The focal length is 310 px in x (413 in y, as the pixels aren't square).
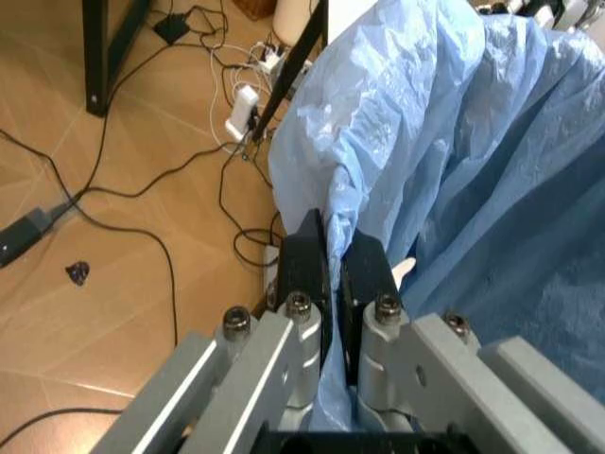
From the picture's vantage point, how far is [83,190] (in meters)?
0.923

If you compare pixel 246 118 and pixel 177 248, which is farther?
pixel 246 118

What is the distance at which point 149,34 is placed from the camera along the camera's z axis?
4.395 ft

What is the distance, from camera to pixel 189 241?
1017mm

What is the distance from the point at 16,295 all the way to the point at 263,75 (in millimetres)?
1234

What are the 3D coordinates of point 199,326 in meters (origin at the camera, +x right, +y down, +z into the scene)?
(-0.305, 0.223, 0.917)

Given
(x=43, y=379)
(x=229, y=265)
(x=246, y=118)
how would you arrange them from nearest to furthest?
(x=43, y=379)
(x=229, y=265)
(x=246, y=118)

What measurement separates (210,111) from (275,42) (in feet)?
2.228

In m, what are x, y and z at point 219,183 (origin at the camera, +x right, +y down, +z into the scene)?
(-0.314, -0.127, 1.177)

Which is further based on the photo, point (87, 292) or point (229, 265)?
point (229, 265)

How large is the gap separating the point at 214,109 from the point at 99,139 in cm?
46.3

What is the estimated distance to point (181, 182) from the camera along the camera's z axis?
109.8cm

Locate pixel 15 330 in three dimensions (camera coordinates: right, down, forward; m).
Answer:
(-0.677, 0.182, 0.716)

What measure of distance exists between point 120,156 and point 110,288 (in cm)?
36.9

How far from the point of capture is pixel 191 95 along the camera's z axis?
1.304m

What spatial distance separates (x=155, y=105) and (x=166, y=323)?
0.671 metres

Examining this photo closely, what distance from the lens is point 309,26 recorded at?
89.4cm

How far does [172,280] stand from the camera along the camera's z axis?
3.071 ft

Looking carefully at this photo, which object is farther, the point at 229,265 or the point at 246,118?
the point at 246,118

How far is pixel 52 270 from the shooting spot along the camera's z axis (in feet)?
2.627

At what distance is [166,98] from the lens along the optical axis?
1.233 m

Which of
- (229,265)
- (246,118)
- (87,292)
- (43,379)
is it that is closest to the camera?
(43,379)

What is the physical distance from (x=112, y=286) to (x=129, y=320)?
90mm
